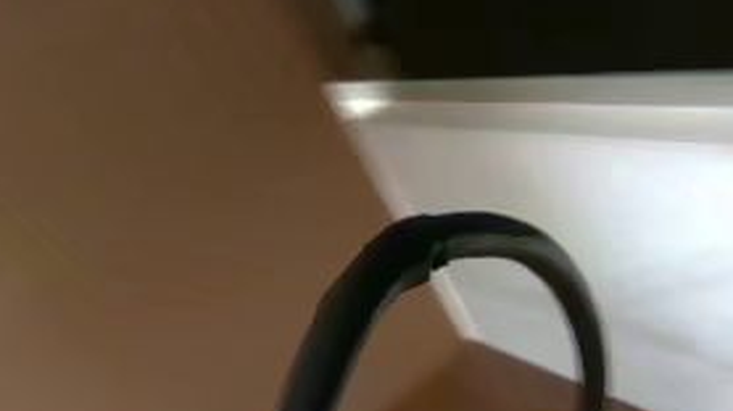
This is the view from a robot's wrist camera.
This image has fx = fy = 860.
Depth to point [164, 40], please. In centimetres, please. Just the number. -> 95.0
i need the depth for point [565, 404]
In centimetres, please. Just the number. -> 102.0
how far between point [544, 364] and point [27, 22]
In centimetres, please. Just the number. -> 72.1
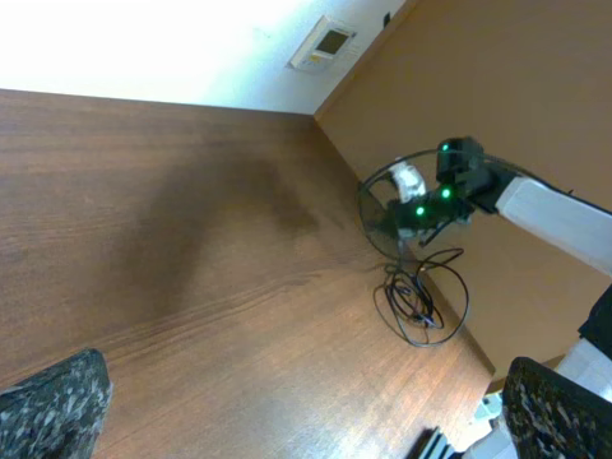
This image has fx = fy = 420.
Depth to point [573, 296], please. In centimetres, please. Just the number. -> 85.2
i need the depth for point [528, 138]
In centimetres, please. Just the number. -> 85.3
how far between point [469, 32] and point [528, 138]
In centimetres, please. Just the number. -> 26.5
